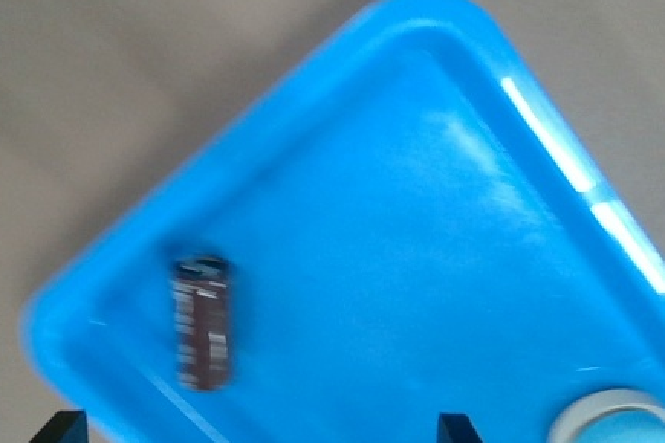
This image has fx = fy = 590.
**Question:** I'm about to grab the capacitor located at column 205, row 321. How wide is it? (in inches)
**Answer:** 1.0

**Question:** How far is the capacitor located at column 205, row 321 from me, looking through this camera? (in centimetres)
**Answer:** 27.8

